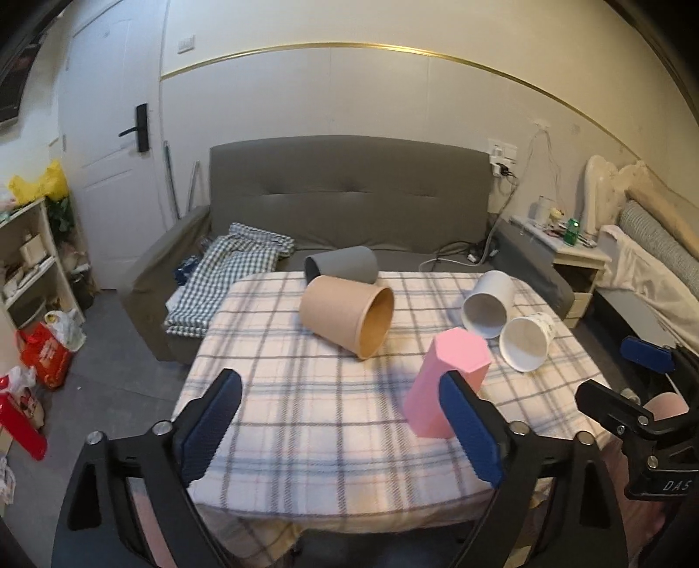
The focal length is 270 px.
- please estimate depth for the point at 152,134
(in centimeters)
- 85.7 centimeters
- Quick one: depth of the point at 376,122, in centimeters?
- 89.9 centimeters
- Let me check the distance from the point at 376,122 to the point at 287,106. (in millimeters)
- 363 millimeters
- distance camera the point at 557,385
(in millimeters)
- 256 millimeters
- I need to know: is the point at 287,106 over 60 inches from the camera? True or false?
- False
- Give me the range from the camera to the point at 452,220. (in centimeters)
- 98.6 centimeters
